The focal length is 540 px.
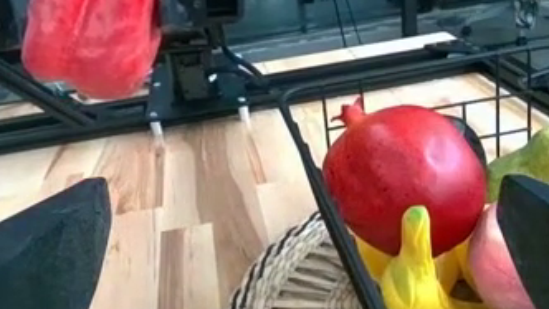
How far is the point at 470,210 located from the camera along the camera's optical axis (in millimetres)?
259

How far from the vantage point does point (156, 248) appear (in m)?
0.441

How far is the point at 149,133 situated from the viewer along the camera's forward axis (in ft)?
2.087

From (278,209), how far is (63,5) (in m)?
0.279

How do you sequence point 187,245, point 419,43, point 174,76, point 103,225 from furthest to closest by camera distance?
1. point 419,43
2. point 174,76
3. point 187,245
4. point 103,225

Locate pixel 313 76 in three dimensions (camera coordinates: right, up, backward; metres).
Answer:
(0.051, 0.103, -0.703)

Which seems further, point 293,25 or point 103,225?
point 293,25

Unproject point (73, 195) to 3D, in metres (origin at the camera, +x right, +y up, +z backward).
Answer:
(-0.036, -0.007, -0.095)

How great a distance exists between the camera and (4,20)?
288 millimetres

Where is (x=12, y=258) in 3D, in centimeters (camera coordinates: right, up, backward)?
(-3.5, -1.4, -7.2)

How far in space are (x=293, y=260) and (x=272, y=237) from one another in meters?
0.038

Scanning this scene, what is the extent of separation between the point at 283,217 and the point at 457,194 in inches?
8.75

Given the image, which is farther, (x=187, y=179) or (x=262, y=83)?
(x=262, y=83)

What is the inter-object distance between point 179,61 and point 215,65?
6.3cm

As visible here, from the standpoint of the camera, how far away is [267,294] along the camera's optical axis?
0.375 metres

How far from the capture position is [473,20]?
3.266 metres

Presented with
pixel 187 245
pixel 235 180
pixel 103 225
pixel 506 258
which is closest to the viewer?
pixel 103 225

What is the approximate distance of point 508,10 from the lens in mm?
3255

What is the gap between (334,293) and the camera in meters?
0.368

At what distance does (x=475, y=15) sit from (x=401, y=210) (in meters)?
3.387

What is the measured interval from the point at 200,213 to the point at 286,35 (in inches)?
126.66

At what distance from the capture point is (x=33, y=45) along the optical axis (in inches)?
9.48

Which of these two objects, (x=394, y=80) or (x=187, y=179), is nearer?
(x=187, y=179)
